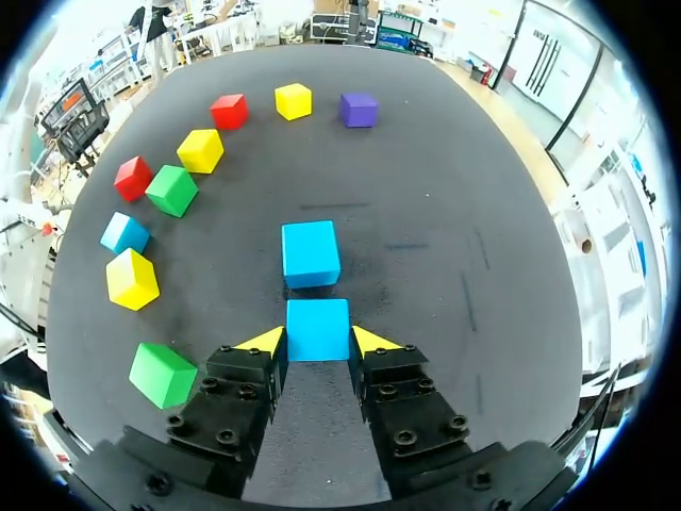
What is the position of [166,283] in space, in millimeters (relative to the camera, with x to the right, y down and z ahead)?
(-118, 26, 135)

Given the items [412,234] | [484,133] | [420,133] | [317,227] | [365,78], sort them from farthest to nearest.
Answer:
[365,78] → [484,133] → [420,133] → [412,234] → [317,227]

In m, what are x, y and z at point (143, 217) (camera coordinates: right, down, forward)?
(-0.171, -0.028, 0.157)

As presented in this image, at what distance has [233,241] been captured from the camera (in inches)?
5.97

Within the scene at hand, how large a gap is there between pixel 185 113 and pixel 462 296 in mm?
387

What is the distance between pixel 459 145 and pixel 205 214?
280 mm

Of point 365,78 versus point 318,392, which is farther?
point 365,78

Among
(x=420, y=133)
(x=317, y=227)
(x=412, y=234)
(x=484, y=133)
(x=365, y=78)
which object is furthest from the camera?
(x=365, y=78)

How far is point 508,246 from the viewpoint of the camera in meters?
0.161

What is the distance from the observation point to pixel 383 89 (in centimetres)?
26.1

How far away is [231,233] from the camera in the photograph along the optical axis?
0.154 metres

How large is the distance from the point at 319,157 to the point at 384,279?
0.394 ft

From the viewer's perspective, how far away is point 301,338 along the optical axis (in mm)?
102

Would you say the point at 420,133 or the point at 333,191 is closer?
the point at 333,191

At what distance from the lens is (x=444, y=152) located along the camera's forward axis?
8.13 inches

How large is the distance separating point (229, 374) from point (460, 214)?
200mm

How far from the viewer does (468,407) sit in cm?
10.5

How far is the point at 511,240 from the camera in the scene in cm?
16.5

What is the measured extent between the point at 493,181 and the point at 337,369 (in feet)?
0.814

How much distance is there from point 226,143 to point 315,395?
233 millimetres

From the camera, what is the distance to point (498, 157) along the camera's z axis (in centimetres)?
22.0

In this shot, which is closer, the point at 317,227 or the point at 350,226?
the point at 317,227

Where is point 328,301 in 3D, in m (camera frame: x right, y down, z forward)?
(0.001, 0.027, 0.111)
